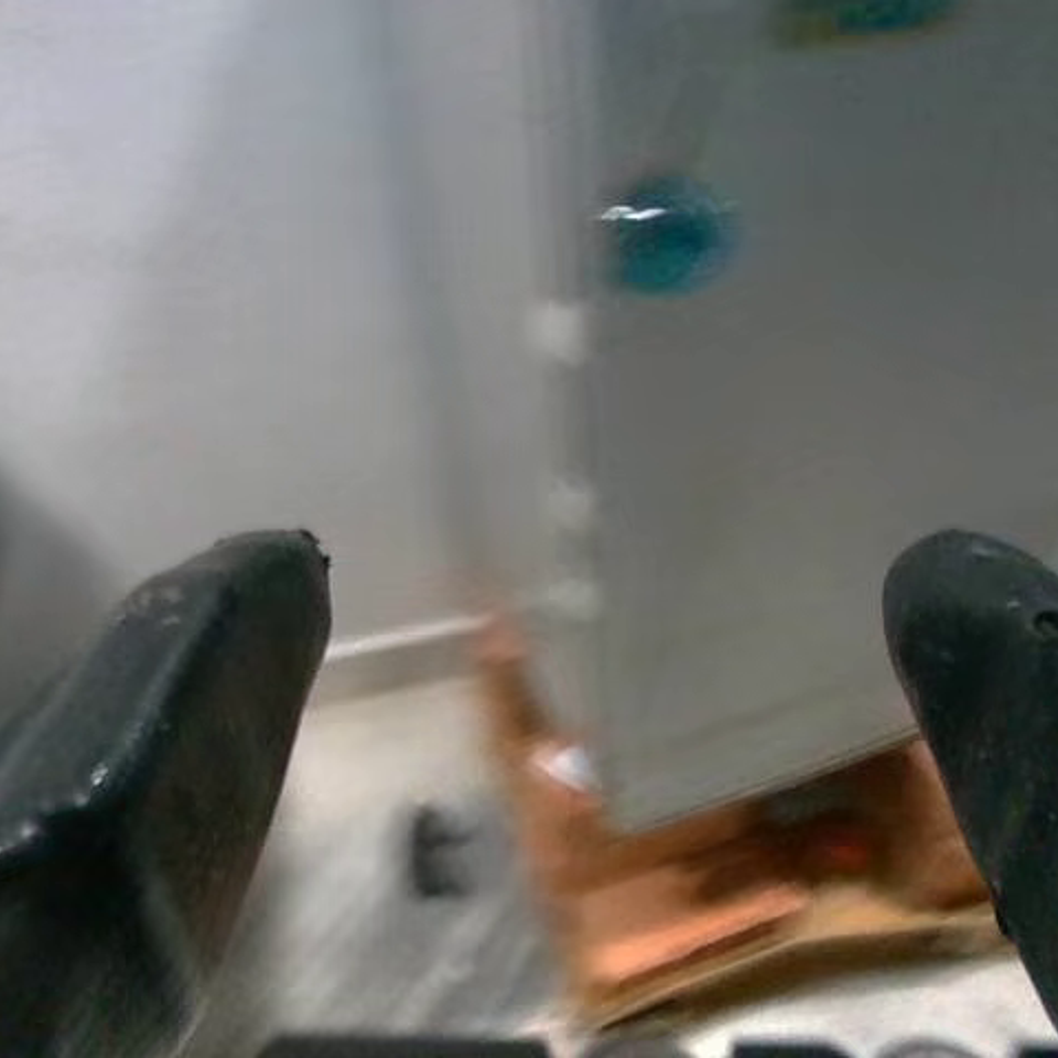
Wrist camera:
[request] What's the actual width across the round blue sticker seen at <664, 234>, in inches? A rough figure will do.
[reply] It measures about 3 in.
